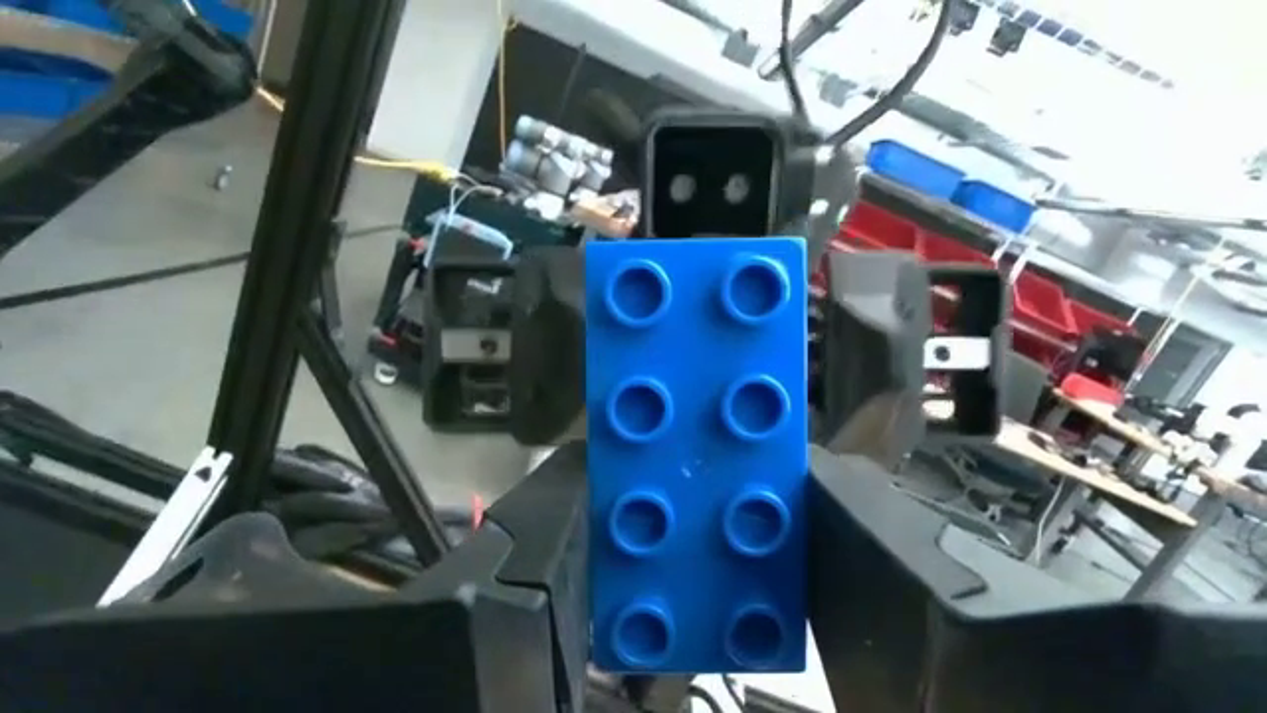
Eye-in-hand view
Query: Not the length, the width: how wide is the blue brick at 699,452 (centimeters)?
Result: ~2.9 centimeters.
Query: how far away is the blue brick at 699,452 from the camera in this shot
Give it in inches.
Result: ~3.4 inches.
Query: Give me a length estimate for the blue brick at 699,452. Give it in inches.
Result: ~2.3 inches.
